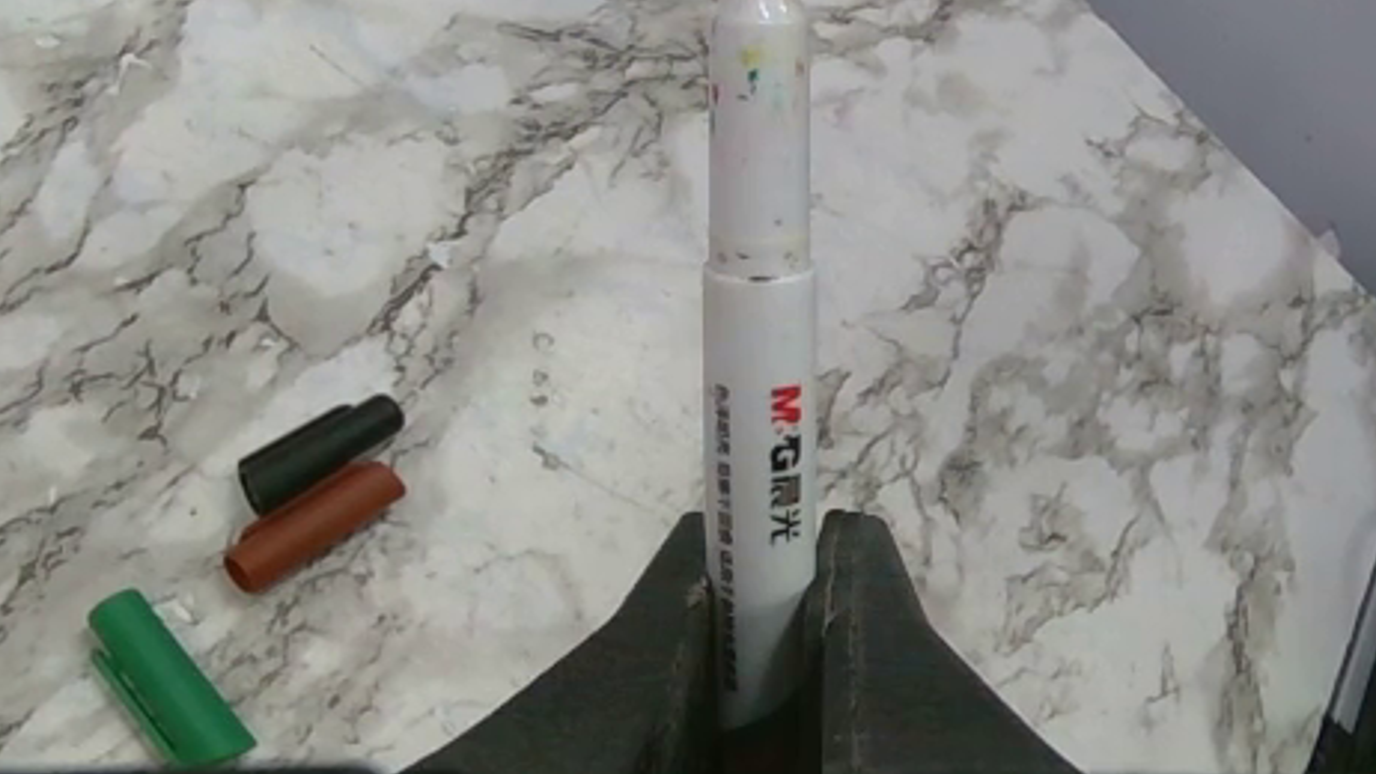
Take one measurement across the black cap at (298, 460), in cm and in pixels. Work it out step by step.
Real span ~ 4.0 cm
Edge pixels: (245, 492), (396, 403)
Span in the image = sqrt((396 - 245)**2 + (492 - 403)**2) = 175 px
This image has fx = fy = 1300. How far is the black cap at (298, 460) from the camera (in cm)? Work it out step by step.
Distance from the camera = focal length * real span / span in the image = 1300 * 4.0 / 175 = 29.7 cm
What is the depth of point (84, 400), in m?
0.287
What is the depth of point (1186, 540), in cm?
46.3
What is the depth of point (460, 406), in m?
0.335
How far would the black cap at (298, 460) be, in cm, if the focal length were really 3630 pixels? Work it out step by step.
Distance from the camera = focal length * real span / span in the image = 3630 * 4.0 / 175 = 83.0 cm
